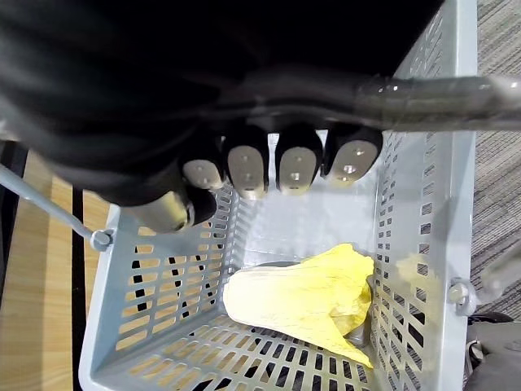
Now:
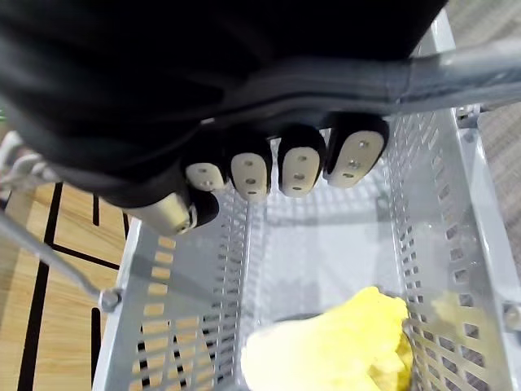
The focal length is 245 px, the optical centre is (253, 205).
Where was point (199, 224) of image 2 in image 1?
on the gripper
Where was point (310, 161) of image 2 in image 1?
on the gripper
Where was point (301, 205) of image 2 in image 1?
hidden
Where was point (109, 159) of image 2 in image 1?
on the gripper
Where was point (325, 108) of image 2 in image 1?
on the gripper
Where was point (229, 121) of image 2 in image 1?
on the gripper
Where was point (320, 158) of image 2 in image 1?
on the gripper
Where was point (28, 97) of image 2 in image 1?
on the gripper
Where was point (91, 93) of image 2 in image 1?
on the gripper
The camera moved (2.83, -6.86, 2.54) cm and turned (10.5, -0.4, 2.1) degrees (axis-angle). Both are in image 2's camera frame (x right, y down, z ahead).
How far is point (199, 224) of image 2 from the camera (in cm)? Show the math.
Same point in image 1: it moves with the camera, so can't triangulate
Depth ≈ 10.6 cm
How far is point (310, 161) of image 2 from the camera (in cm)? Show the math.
Same point in image 1: it moves with the camera, so can't triangulate
Depth ≈ 8.2 cm
